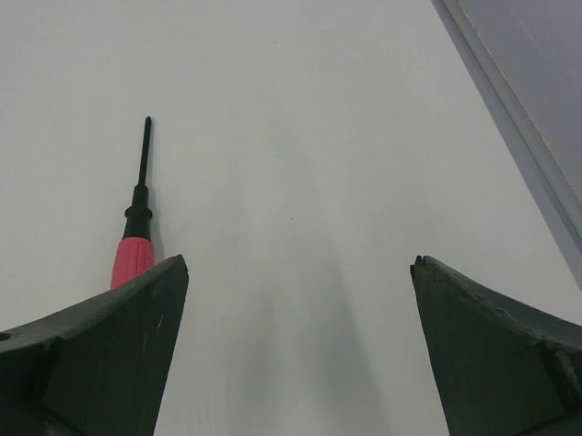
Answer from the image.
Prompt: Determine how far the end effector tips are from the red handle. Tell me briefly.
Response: The distance separating the red handle from the fingertips is 0.120 m.

